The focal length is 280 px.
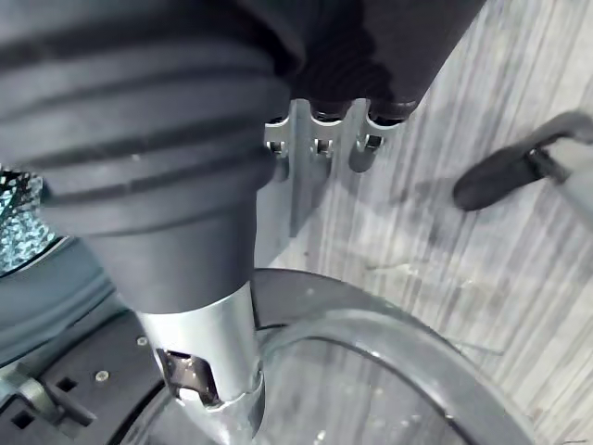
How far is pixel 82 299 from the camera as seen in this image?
8.66 inches

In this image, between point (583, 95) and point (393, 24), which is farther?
point (583, 95)

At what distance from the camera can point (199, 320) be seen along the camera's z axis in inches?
2.57

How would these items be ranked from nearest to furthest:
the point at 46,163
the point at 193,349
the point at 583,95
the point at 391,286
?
the point at 46,163 → the point at 193,349 → the point at 583,95 → the point at 391,286

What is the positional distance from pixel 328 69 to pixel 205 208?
0.197 ft

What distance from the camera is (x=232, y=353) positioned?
76mm

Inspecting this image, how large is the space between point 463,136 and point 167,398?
0.49 m

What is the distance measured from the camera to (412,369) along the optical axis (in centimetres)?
14.9

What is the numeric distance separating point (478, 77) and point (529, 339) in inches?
17.98

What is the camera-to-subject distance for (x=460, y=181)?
0.45 meters

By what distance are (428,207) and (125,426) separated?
1.614 ft

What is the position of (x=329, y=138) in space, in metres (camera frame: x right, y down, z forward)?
(0.024, -0.055, 0.164)

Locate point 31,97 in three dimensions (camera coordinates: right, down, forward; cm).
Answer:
(-3.8, -2.0, 4.1)

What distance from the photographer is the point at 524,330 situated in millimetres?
498

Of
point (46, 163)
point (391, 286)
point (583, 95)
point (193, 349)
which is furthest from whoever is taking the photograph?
point (391, 286)

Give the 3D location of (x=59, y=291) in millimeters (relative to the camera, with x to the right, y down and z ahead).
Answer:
(-172, 44, 210)

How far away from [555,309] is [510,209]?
0.20 m

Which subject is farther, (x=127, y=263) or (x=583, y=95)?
(x=583, y=95)

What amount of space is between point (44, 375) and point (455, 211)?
542mm

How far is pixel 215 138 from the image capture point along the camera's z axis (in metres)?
0.05

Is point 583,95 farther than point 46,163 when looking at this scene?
Yes

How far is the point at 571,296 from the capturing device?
0.45 meters

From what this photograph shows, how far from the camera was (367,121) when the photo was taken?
0.14 meters
